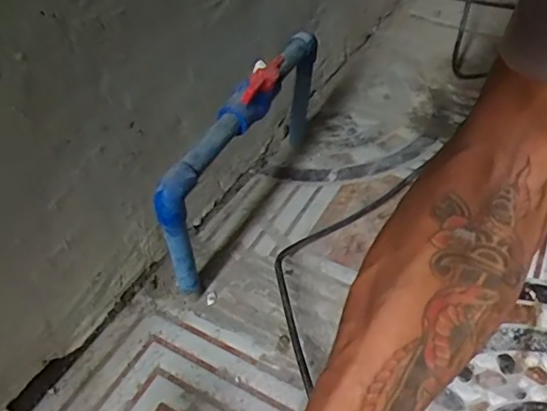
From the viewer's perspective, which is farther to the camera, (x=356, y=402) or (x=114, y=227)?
(x=114, y=227)

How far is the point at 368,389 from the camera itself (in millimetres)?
266

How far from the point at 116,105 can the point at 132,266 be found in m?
0.174

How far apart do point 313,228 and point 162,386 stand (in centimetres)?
23.2

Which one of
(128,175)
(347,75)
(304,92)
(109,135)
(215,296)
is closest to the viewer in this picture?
(109,135)

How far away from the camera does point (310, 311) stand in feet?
1.624

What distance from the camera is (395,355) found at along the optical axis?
26.8 cm

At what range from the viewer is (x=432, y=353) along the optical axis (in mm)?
273

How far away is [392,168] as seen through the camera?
2.098 ft

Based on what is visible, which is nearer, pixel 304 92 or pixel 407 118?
pixel 304 92

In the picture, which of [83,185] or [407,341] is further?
[83,185]

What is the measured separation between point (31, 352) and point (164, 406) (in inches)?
4.85

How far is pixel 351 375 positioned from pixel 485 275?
0.092 meters

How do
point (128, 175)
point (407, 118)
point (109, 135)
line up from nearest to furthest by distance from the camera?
point (109, 135) < point (128, 175) < point (407, 118)

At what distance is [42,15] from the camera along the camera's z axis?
329 millimetres

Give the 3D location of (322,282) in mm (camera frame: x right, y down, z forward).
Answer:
(50, 78, 518)

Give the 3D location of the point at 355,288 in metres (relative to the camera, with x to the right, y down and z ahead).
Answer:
(0.048, 0.049, 0.296)

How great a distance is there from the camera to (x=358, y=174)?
633 millimetres

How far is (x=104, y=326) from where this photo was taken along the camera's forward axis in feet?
1.609

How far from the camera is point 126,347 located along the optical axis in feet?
1.556

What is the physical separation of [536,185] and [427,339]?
4.13 inches

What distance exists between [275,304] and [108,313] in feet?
0.539

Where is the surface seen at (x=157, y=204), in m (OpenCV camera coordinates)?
(-0.091, -0.001, 0.397)
